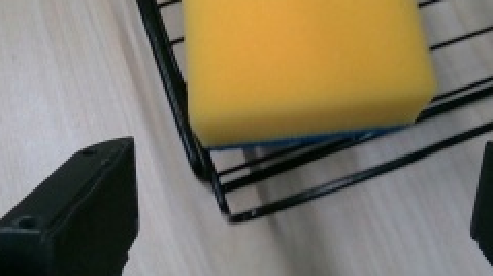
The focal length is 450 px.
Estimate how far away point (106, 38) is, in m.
0.206
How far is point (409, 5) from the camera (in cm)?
13.0
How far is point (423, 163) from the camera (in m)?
0.187
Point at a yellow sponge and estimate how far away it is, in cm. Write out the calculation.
Position in the image: (308, 64)
Edge pixels: (185, 15), (414, 0)
Span in pixels = √((414 − 185)² + (15 − 0)²) = 229 px
True span ≈ 6.7 cm
Distance from the camera = focal length × true span ÷ span in pixels = 450 × 6.7 ÷ 229 = 13.2 cm
